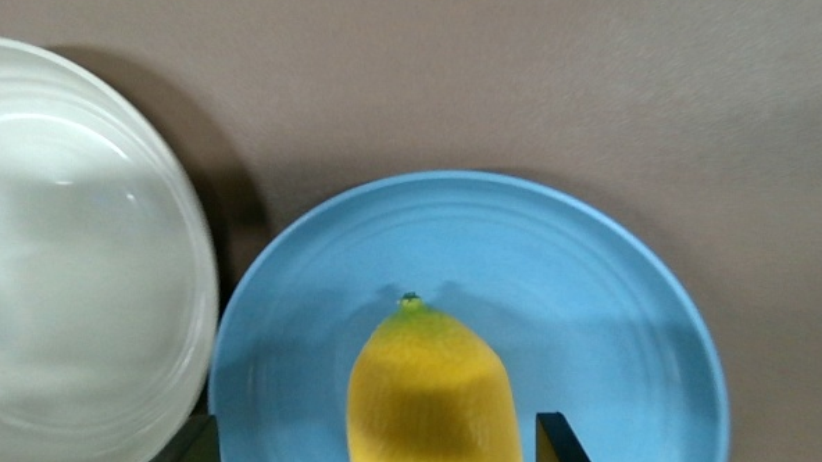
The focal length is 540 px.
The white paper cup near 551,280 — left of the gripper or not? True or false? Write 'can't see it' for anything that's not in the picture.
can't see it
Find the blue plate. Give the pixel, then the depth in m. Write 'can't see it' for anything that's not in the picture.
633,307, 0.203 m
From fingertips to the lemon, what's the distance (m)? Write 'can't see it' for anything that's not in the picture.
0.019
